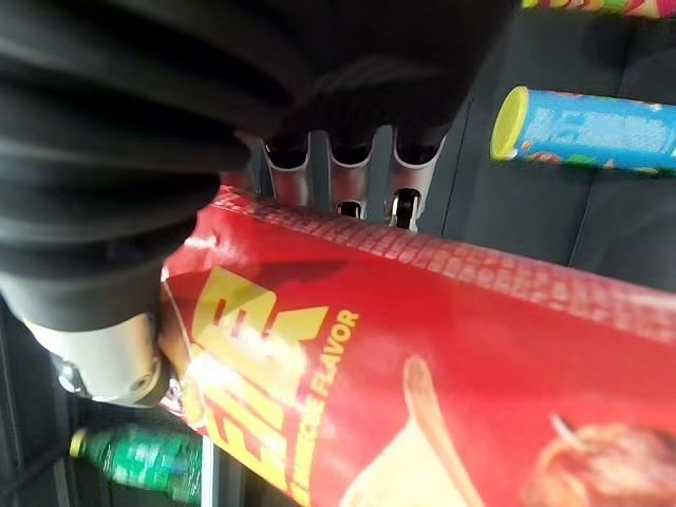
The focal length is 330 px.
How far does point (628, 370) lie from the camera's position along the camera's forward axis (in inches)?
2.46

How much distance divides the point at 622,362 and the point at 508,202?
1.703 feet

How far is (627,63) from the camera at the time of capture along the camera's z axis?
0.438 meters

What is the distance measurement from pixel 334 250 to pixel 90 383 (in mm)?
70

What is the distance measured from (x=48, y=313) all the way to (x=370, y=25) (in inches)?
3.04

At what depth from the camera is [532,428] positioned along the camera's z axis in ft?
0.201

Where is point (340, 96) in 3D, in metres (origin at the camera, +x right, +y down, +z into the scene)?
(0.004, -0.035, 0.067)

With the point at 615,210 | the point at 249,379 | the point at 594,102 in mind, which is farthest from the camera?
the point at 615,210

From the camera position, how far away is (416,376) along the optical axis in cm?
7.0

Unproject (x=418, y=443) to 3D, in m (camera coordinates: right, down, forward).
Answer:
(0.019, 0.034, 0.067)

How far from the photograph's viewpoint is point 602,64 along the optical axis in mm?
445

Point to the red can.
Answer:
[443, 359]

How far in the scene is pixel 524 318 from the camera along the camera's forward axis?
0.073 meters

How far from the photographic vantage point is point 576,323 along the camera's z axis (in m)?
0.071

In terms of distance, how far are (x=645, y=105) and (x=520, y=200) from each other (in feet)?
0.656

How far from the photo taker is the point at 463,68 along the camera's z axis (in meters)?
0.062

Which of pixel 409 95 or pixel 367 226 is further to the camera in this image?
pixel 367 226

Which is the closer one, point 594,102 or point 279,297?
point 279,297
